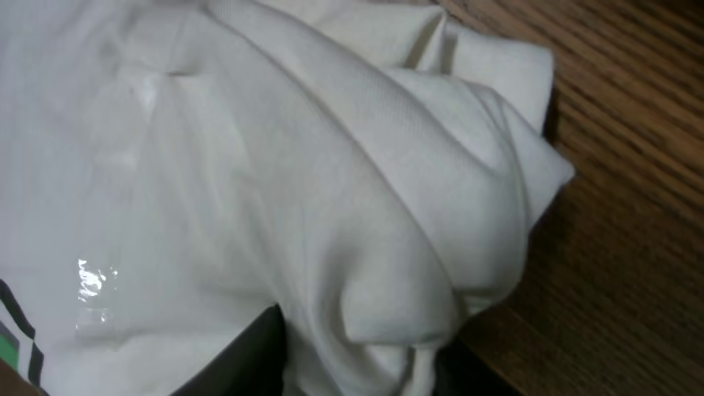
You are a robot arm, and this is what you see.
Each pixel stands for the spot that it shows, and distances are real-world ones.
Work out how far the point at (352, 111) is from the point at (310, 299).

Around 4.0 cm.

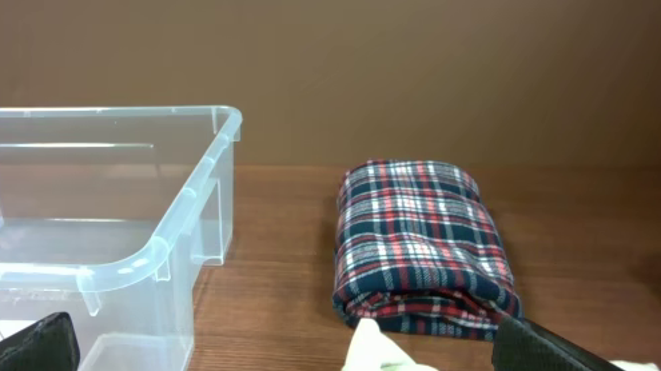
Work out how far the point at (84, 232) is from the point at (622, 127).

Around 70.3 cm.

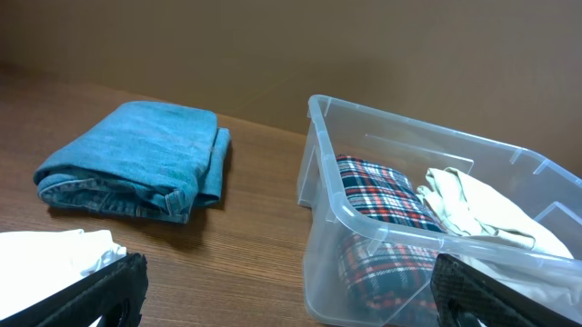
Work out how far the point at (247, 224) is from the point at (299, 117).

Around 31.2 cm.

